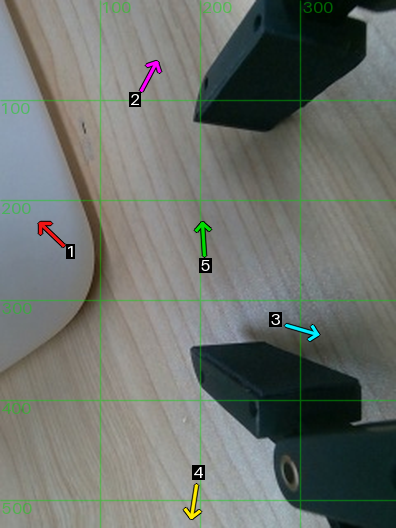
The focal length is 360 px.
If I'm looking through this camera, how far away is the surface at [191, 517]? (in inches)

about 4.6 inches

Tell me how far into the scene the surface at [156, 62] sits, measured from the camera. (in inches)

about 5.1 inches

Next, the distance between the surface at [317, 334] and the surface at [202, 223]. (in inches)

about 2.0 inches

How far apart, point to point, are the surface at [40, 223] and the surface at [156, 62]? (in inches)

about 2.8 inches

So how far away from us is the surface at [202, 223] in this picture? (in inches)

about 4.7 inches

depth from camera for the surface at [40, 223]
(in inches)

about 4.4 inches

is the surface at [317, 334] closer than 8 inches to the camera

yes

